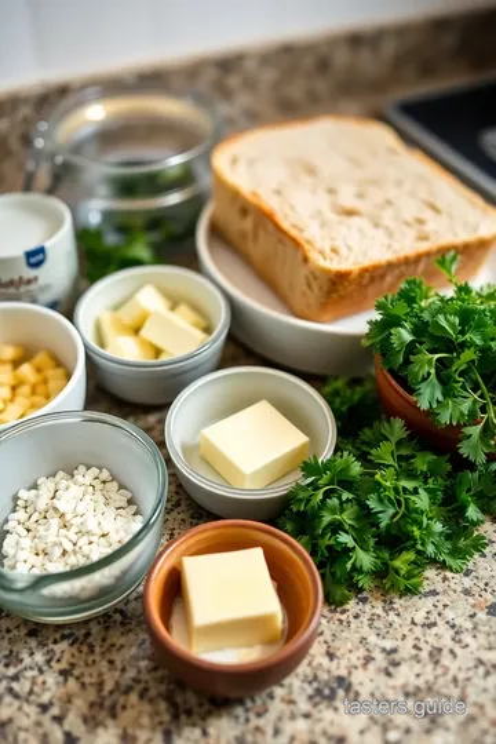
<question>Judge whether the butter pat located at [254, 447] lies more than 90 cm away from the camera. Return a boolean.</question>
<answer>False</answer>
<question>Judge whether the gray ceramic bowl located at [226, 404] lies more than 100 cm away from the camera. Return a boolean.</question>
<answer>False</answer>
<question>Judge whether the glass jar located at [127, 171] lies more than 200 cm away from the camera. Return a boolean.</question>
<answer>False</answer>
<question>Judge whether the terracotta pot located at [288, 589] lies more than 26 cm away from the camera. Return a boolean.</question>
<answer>True</answer>
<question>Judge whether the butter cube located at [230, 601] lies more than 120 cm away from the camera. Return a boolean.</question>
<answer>False</answer>
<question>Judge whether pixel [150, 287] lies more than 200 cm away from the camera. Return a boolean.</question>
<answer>False</answer>
